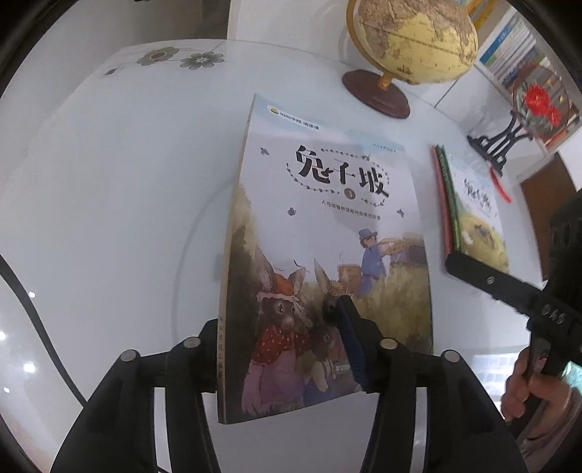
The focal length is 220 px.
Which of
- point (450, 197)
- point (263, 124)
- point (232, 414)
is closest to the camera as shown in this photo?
point (232, 414)

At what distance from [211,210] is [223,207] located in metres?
0.011

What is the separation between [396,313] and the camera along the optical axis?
0.143m

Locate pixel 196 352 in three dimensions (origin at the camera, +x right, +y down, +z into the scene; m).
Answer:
(-0.034, 0.040, 0.070)

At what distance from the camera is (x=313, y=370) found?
102mm

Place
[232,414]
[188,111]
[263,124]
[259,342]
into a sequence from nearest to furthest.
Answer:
[232,414] → [259,342] → [263,124] → [188,111]

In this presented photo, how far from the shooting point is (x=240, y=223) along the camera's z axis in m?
0.119

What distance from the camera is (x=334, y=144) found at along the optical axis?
18.1 centimetres

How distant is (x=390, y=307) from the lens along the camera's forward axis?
0.470ft

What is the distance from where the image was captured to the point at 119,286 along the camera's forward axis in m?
0.146

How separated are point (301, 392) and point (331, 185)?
0.139 meters

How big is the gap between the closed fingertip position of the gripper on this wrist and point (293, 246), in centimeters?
3.3

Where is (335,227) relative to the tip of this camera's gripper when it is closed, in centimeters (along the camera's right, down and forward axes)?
(3.2, -4.5, 2.0)

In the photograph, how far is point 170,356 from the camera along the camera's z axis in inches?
2.55

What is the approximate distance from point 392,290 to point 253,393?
4.68 inches

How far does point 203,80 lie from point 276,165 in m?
0.238

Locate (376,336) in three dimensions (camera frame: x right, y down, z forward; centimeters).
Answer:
(3.5, 3.8, 7.9)

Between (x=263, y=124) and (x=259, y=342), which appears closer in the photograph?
(x=259, y=342)

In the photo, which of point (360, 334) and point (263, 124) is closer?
point (360, 334)

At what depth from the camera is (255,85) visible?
259mm

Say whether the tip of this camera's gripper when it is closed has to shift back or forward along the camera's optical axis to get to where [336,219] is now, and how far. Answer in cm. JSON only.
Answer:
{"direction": "forward", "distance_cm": 2.3}

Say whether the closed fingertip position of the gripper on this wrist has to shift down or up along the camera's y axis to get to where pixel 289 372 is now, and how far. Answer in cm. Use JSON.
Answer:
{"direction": "down", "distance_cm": 2.7}

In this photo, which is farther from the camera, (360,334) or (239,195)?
(239,195)

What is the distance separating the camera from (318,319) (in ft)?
0.388

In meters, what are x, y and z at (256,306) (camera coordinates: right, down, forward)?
(-0.015, 0.030, 0.101)

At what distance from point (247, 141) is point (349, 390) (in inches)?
6.92

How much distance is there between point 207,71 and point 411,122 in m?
0.359
